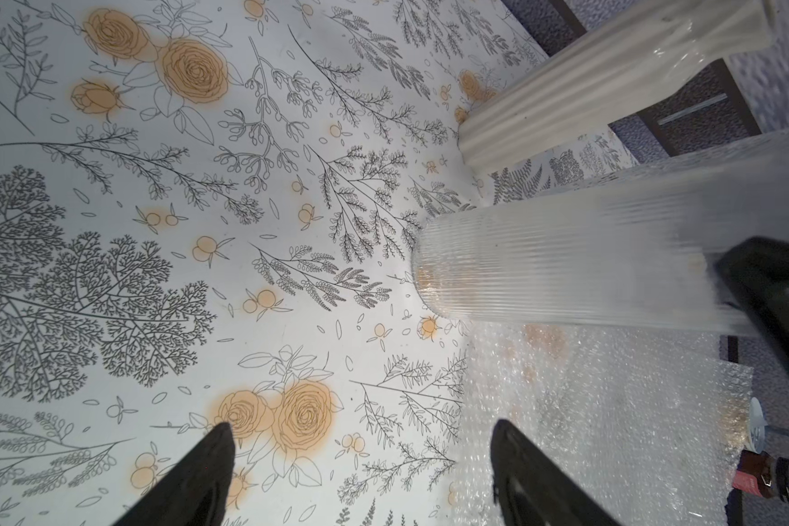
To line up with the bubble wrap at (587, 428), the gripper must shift right.
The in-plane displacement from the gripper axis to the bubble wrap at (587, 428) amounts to 26.4 centimetres right and 23.2 centimetres down.
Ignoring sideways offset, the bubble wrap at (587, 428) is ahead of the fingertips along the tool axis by 17.0 centimetres.
